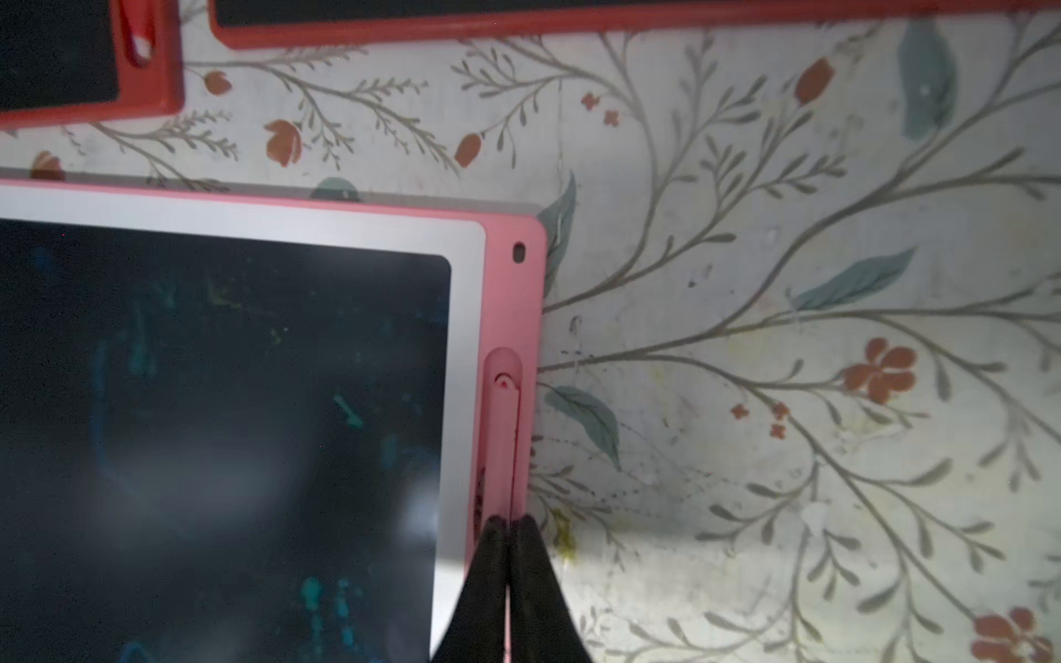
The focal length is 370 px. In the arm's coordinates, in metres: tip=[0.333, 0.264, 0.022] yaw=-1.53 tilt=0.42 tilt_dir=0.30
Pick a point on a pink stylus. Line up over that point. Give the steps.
Pink stylus: at (503, 435)
Going straight down, the gripper lands at: (516, 536)
Offset right in the picture ≈ -0.004 m
Offset up in the picture ≈ 0.022 m
Picture right, in the arm's axes = (cos(yaw), sin(yaw)) = (cos(-1.53), sin(-1.53)) = (0.041, -0.999)
Picture up, in the arm's axes = (-sin(yaw), cos(yaw)) = (0.999, 0.041)
Move = offset right × picture right + offset up × picture up = -0.004 × (0.041, -0.999) + 0.022 × (0.999, 0.041) = (0.022, 0.005) m
Goal = tip + move = (0.333, 0.264) + (0.022, 0.005) = (0.355, 0.269) m
Distance to move = √(0.022² + 0.005²) = 0.023 m
Already lined up (within 0.02 m)? 0.023 ≥ 0.02, so no
